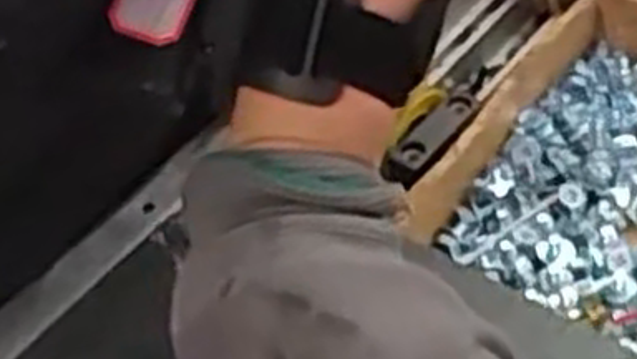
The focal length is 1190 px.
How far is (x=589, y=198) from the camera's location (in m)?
0.54

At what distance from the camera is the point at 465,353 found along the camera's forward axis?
0.30m

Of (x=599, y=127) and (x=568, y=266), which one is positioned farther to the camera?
(x=599, y=127)

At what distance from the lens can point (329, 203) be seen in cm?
32.6

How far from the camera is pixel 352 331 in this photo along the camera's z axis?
291 millimetres

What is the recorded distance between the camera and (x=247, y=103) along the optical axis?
337 millimetres

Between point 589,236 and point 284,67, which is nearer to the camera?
point 284,67

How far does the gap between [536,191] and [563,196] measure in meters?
0.01

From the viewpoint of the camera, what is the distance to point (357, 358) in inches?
11.36

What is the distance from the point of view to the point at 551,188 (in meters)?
0.54

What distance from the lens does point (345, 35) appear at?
32.6 cm

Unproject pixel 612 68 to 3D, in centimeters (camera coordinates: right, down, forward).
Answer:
(15.0, -5.6, 59.9)

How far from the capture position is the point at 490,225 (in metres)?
0.53

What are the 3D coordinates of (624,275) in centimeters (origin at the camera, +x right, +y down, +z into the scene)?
(13.3, 4.1, 50.9)

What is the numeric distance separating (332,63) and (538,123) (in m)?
0.26

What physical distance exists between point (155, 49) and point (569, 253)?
23.8 cm

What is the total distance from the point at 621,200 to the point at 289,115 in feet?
0.85

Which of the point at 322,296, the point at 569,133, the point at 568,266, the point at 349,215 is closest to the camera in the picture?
the point at 322,296

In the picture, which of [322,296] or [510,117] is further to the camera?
[510,117]

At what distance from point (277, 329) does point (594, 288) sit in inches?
9.83

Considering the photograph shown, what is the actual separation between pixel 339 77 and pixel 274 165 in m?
0.03

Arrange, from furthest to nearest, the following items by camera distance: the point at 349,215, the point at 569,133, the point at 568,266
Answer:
the point at 569,133, the point at 568,266, the point at 349,215

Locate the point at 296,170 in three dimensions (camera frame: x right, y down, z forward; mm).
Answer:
(-6, -2, 321)
